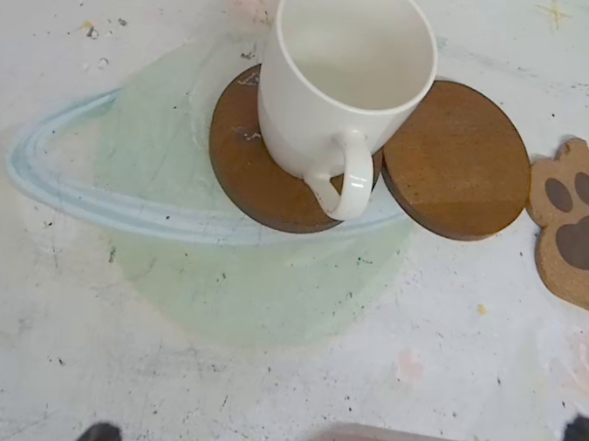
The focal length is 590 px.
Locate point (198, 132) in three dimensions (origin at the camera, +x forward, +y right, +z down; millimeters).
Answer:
(363, -58, -52)

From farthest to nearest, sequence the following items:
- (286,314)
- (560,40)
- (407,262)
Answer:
(560,40) → (407,262) → (286,314)

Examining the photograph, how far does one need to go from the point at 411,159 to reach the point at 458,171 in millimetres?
34

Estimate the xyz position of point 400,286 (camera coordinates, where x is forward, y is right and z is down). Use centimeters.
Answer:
(35.8, 6.4, 3.5)

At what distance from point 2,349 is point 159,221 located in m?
0.091

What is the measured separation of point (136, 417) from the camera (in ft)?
1.006

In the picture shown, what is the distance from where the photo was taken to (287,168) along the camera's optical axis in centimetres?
34.3

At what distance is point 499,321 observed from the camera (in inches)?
14.39

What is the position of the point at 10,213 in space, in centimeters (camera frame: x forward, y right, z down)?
(32.4, -14.6, -0.6)

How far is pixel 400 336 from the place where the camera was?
0.348 m

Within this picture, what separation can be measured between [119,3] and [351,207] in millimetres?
221

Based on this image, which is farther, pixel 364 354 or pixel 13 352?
pixel 364 354

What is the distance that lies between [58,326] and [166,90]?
14.0 centimetres

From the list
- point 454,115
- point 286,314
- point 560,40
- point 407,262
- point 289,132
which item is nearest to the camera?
point 289,132

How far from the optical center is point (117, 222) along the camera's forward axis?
33.5cm

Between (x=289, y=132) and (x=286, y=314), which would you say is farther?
(x=286, y=314)

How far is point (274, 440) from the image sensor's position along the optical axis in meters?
0.316

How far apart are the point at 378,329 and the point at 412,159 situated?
0.104 metres

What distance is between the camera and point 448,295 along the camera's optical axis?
0.363 meters

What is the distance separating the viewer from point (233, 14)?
39.7 cm

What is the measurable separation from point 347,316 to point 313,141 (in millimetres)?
107

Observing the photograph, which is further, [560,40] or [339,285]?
[560,40]

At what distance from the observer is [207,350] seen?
1.060 feet
